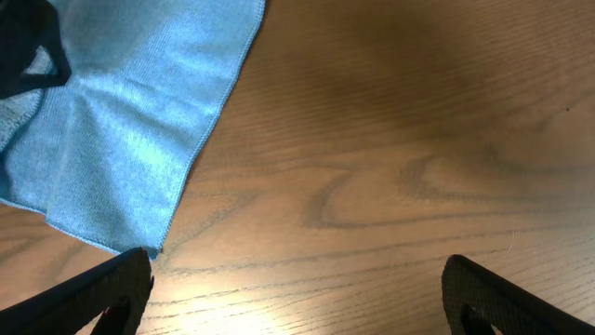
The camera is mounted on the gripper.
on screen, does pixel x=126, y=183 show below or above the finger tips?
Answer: Above.
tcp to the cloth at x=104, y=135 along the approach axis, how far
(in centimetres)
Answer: About 18.1 centimetres.
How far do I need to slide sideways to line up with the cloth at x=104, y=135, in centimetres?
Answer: Left 17.1 centimetres.
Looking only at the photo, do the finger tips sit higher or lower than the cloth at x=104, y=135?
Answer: Lower.
